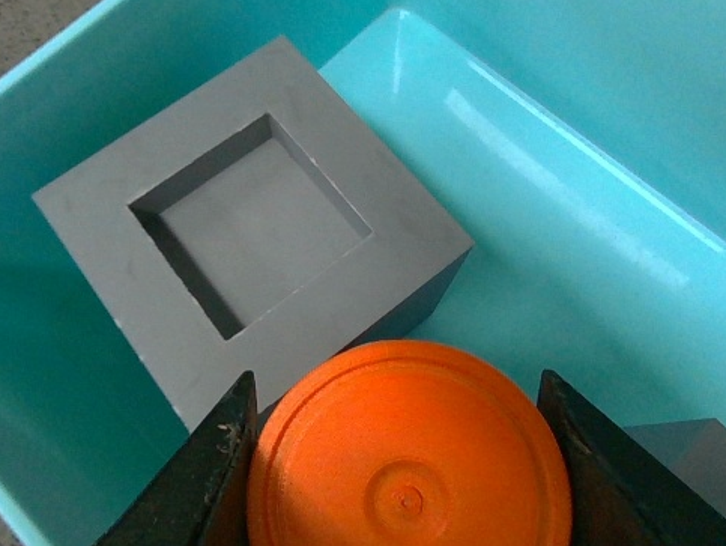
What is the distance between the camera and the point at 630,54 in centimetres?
22.0

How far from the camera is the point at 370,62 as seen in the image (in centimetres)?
28.0

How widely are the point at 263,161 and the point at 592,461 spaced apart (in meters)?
0.136

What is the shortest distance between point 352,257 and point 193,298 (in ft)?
0.144

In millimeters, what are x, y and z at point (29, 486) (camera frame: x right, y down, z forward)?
(-76, 49, 133)

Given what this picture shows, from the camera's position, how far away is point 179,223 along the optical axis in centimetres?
17.5

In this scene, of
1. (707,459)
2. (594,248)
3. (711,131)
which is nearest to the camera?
(707,459)

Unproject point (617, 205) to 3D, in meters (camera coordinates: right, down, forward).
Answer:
(0.108, -0.029, 0.259)

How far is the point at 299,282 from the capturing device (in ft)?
0.555

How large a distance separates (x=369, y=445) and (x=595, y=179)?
21.5cm

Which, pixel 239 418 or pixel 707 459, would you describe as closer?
pixel 239 418

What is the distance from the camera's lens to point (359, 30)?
283 mm

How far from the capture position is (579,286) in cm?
24.7

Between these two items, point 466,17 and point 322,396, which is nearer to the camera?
point 322,396

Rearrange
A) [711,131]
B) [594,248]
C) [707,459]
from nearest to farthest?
[707,459] → [711,131] → [594,248]

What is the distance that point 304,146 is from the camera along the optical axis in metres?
0.174

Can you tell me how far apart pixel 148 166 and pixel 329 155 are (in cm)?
5.2

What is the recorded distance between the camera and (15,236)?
190mm

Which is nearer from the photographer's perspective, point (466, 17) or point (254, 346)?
point (254, 346)

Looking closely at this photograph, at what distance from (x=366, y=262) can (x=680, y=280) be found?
0.508 ft

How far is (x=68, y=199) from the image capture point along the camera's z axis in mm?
163

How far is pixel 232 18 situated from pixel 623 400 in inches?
7.94

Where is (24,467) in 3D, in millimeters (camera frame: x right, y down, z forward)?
(-80, 46, 137)
